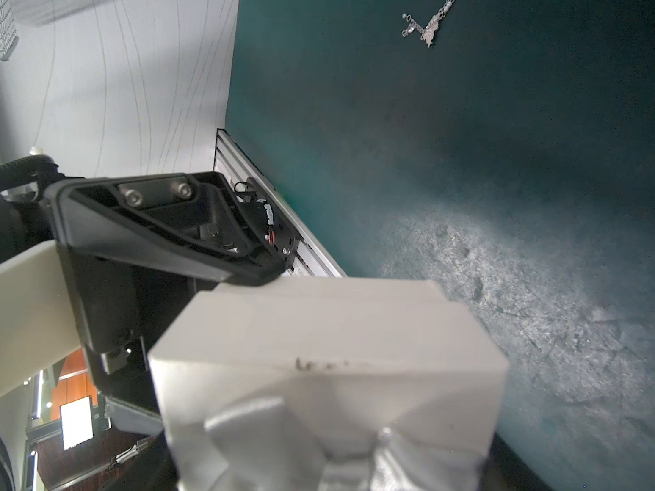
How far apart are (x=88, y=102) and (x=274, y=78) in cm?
36.3

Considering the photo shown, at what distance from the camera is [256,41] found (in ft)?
1.630

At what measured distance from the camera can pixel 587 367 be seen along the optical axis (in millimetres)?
199

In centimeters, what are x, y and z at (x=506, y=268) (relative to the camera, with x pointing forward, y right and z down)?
(23.0, 14.0, 1.7)

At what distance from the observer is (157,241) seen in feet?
0.330

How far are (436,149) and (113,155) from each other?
64.9 cm

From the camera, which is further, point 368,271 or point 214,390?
point 368,271

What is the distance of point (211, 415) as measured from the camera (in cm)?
6.3

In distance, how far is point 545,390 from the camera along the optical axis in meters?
0.218

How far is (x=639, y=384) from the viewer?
0.180m

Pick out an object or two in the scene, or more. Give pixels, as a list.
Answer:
- necklace (429, 27)

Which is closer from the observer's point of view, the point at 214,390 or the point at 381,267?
the point at 214,390

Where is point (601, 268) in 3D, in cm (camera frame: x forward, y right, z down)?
(18.8, 17.5, 1.4)

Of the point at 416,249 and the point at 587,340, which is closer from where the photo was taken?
the point at 587,340

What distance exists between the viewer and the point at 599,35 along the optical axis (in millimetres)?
177

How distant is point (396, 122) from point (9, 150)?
0.681m

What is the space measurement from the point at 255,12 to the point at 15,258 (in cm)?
55.3

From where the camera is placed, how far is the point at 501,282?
0.765 ft
